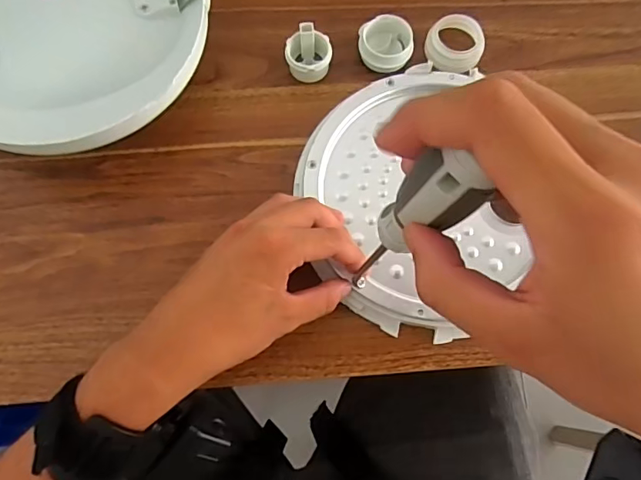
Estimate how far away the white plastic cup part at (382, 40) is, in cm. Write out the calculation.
Edge pixels: (385, 14), (385, 74)
Physical size ≈ 4.7 cm
Size in the image = 74 - 14 = 60 px
Focal length ≈ 480 px
Depth = focal length × physical size / size in the image = 480 × 4.7 / 60 = 37.6 cm
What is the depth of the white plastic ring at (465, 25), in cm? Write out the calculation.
Edge pixels: (424, 43), (485, 43)
Physical size ≈ 4.9 cm
Size in the image = 485 - 424 = 61 px
Depth = focal length × physical size / size in the image = 480 × 4.9 / 61 = 38.6 cm
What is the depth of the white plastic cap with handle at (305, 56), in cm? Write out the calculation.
Edge pixels: (309, 21), (309, 83)
Physical size ≈ 4.8 cm
Size in the image = 83 - 21 = 62 px
Depth = focal length × physical size / size in the image = 480 × 4.8 / 62 = 37.2 cm
